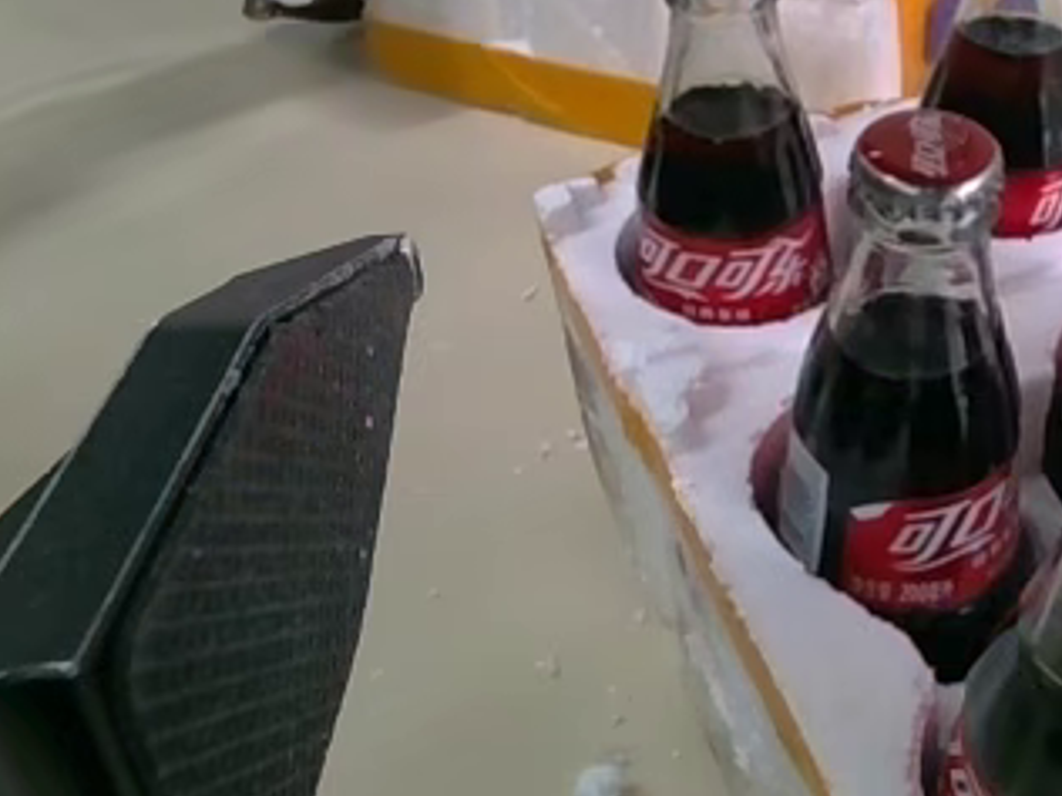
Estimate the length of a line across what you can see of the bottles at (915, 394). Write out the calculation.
Actual span ≈ 4.5 cm
Edge pixels: (794, 394), (1019, 394)
Apparent span = 1019 - 794 = 225 px
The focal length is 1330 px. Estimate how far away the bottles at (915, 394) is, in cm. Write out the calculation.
Distance from the camera = focal length · actual span / apparent span = 1330 · 4.5 / 225 = 26.6 cm
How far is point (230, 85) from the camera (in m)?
0.620
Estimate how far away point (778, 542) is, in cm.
27.8
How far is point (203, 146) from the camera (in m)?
0.580
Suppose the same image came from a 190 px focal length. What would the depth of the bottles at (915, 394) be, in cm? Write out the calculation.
Distance from the camera = focal length · actual span / apparent span = 190 · 4.5 / 225 = 3.8 cm
